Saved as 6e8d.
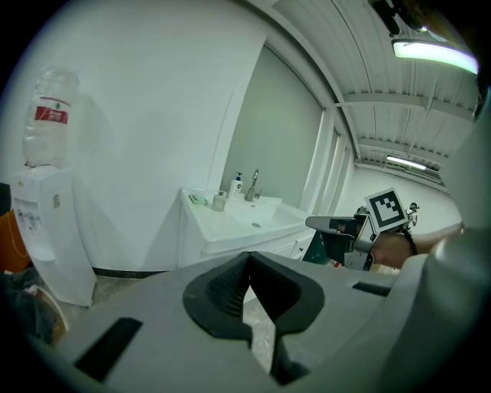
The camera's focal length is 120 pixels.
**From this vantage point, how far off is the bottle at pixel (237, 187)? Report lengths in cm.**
Roughly 80 centimeters

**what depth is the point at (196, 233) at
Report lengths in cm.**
Roughly 35 centimeters

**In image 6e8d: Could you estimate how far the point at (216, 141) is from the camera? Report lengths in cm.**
Roughly 71 centimeters

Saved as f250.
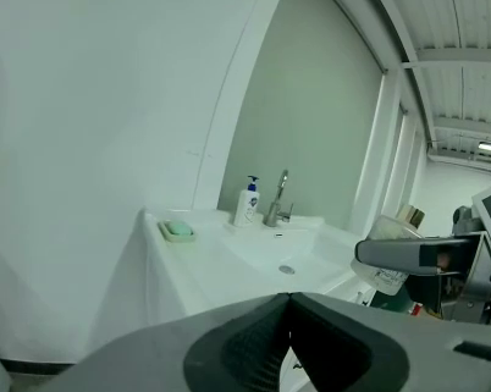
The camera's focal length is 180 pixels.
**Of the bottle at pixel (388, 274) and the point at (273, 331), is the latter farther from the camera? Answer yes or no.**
No

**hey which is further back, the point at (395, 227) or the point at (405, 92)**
The point at (405, 92)

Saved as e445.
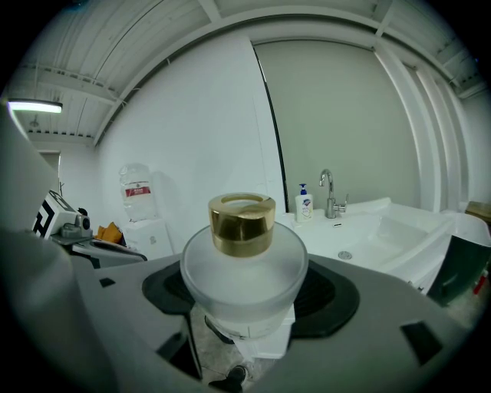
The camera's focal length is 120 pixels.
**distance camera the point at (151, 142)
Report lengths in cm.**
Roughly 87 centimeters

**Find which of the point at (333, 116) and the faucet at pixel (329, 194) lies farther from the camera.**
The point at (333, 116)

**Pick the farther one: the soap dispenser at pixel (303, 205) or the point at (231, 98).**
The point at (231, 98)

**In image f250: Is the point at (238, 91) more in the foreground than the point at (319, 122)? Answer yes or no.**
Yes

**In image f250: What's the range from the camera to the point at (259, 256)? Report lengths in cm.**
Roughly 72 centimeters

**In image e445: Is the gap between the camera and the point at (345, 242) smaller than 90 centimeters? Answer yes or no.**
Yes

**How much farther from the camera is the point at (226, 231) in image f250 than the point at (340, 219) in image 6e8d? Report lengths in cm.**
50 centimeters

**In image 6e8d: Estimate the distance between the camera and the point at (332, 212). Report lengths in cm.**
Roughly 299 centimeters

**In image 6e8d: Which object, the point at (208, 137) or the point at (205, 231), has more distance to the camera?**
The point at (208, 137)

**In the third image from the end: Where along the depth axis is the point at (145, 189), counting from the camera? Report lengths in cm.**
Roughly 56 centimeters

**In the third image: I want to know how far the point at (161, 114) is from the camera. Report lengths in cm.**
Roughly 82 centimeters

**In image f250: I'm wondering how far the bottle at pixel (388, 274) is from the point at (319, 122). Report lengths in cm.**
Roughly 121 centimeters

